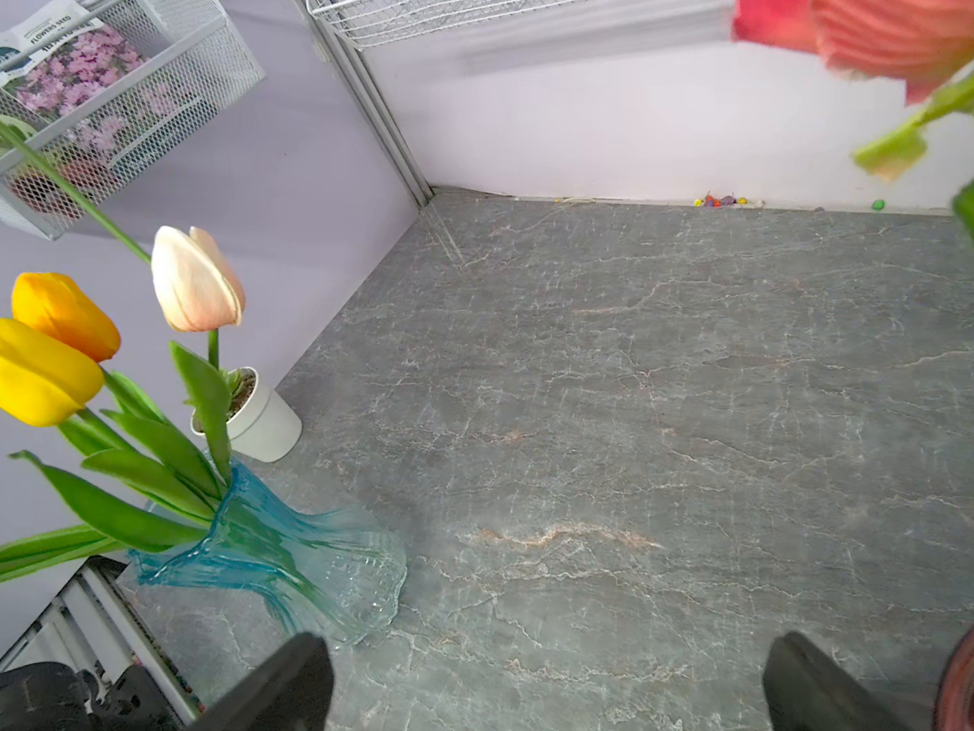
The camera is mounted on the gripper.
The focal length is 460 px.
Prompt: What left/right and up/down correction puts the yellow tulip at (53,304) dead ahead of the jaws? (Unit: millimeters)
Response: 224 to the left / 31 up

Prompt: After a 300 mm push forward along its pointing axis, is the end effector still shy of the yellow tulip at (53,304)? (yes/no)
Response: no

